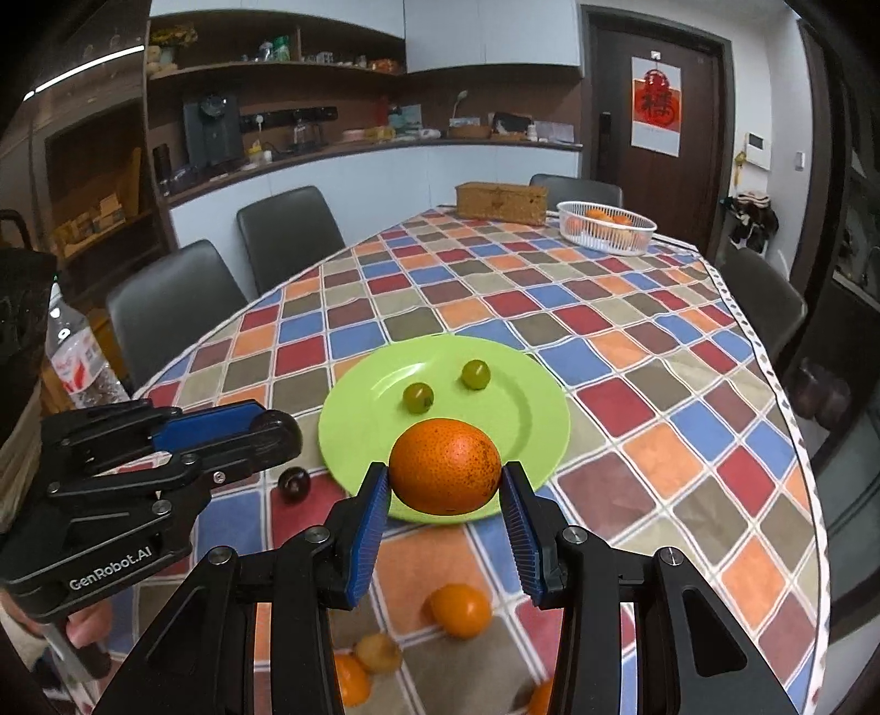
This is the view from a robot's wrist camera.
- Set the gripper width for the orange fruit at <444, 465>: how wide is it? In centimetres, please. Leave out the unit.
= 3.8
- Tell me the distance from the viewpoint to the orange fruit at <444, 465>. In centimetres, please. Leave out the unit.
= 10.5
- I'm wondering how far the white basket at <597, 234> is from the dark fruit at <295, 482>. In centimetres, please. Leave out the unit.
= 78.3
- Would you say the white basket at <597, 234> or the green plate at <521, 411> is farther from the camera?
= white basket
